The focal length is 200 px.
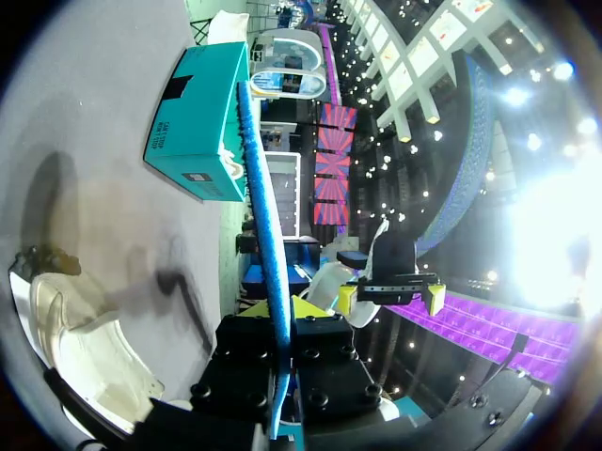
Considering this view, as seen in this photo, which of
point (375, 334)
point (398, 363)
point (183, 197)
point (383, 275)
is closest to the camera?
point (383, 275)

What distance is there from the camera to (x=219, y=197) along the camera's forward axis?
55.7 cm

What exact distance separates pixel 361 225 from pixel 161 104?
711.4 centimetres

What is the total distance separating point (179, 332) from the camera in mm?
367

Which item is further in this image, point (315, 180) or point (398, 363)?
point (315, 180)

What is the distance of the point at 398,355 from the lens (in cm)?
424.8

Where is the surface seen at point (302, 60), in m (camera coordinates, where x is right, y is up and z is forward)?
(0.212, 4.374, 3.957)

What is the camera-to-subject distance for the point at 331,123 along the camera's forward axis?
251.49 inches

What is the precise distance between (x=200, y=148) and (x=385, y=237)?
0.997 ft

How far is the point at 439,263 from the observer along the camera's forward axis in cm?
380.0

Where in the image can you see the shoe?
(76, 339)

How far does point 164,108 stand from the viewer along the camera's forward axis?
25.2 cm

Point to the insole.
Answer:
(264,216)

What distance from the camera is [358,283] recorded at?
0.27 m

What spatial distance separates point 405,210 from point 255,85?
528.5 cm

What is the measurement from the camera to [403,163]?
4.82 m

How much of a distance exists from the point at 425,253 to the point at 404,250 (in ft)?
17.01

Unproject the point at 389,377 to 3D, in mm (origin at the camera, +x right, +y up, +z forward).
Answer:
(2911, -4650, 4211)

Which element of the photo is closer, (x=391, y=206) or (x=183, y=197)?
(x=183, y=197)
